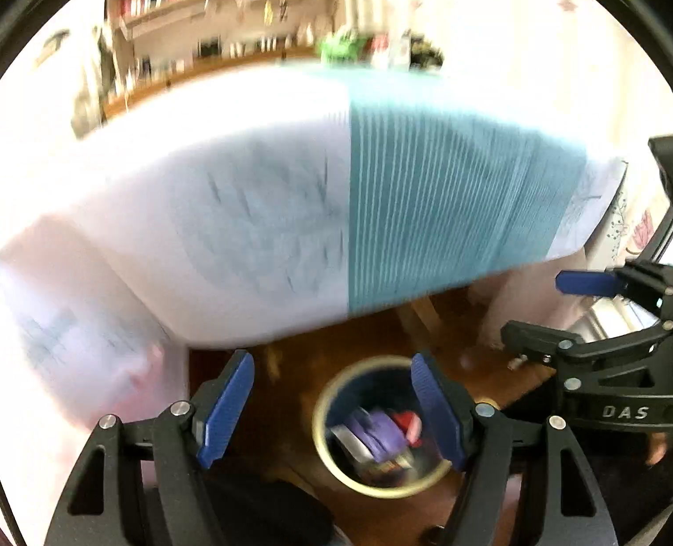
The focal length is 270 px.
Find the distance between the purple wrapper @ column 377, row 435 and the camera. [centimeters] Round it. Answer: Looks like 46cm.
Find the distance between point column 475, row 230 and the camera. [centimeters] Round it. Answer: Looks like 16cm.
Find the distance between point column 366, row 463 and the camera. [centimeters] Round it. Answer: Looks like 43cm.
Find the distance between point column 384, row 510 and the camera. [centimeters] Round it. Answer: Looks like 43cm.
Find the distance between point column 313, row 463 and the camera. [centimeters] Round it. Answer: Looks like 52cm.
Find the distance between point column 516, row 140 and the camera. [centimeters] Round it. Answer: Looks like 12cm.
